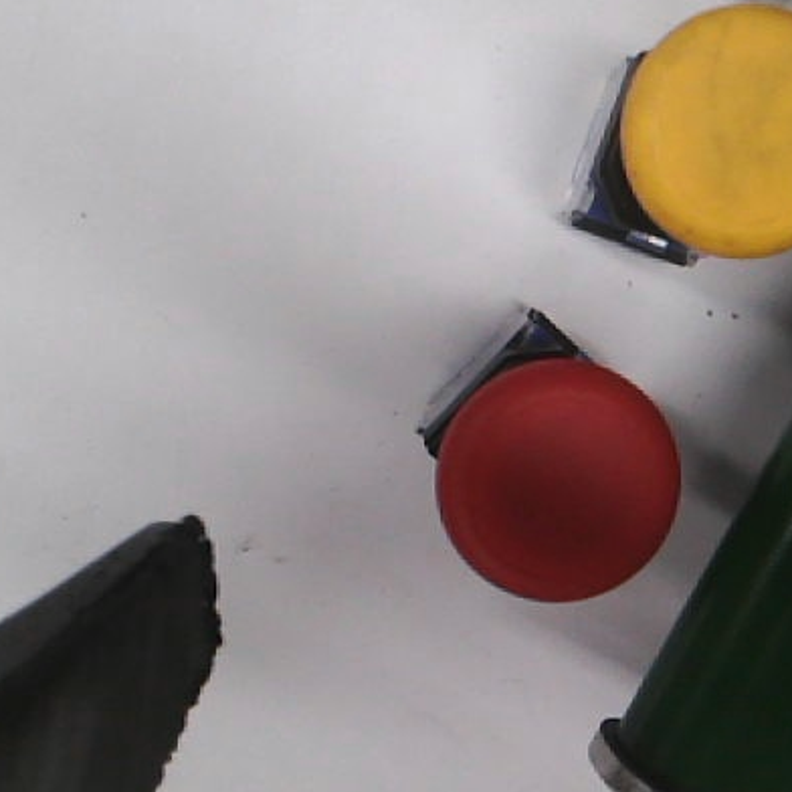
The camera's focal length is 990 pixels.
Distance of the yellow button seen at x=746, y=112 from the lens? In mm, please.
149
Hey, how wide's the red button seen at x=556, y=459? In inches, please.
1.5
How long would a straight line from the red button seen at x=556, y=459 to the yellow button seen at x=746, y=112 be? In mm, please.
60
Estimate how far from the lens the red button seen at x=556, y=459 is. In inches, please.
6.0
